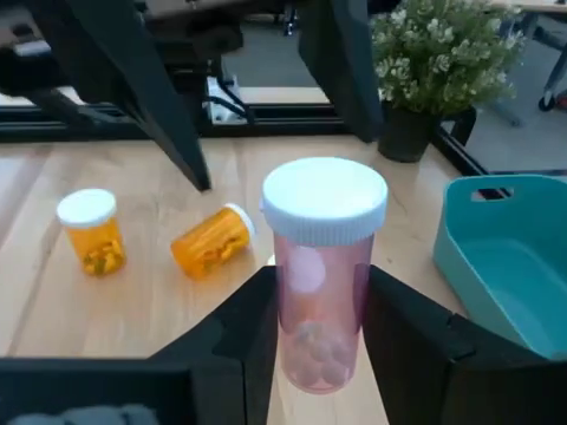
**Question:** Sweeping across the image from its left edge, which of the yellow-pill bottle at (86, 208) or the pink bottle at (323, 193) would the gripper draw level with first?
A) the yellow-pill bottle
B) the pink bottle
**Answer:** A)

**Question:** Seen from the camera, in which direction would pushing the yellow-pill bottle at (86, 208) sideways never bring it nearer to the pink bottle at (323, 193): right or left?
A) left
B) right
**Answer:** A)

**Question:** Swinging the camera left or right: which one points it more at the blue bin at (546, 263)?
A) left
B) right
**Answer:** B)

